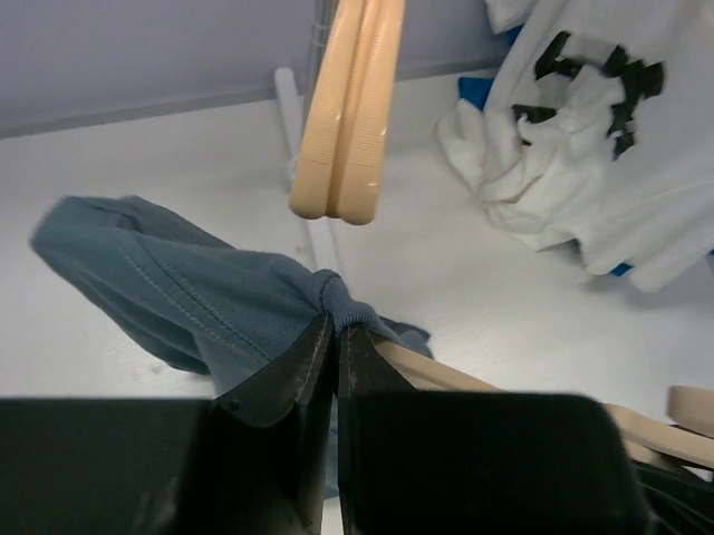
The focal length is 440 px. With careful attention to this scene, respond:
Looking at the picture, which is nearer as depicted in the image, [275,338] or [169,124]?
[275,338]

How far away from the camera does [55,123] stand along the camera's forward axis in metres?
0.63

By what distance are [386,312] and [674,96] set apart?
416 millimetres

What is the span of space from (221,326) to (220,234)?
434mm

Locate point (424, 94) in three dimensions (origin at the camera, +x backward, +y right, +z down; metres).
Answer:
(-0.726, 0.120, -0.301)

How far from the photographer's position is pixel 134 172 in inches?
24.32

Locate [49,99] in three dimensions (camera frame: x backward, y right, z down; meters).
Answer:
(-0.602, -0.423, -0.244)

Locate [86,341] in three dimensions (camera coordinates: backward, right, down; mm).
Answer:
(-535, -330, 84)

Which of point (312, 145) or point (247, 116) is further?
point (247, 116)

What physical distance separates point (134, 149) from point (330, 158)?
46.7 centimetres

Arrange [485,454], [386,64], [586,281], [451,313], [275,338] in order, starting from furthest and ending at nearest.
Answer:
1. [586,281]
2. [451,313]
3. [386,64]
4. [275,338]
5. [485,454]

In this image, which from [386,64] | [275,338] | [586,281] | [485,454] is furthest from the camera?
[586,281]

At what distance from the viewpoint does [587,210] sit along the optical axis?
59.0 centimetres

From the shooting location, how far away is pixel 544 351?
1.981 feet

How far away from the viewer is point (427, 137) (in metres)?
0.70

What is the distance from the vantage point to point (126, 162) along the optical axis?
0.62 meters

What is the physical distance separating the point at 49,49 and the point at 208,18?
0.20 m

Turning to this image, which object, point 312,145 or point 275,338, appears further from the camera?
point 312,145

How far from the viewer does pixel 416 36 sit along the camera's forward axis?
68.3 cm

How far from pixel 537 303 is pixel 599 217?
5.62 inches

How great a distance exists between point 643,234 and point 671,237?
0.03 m

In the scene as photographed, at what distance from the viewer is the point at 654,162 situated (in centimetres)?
51.2

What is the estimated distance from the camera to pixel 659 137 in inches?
19.84
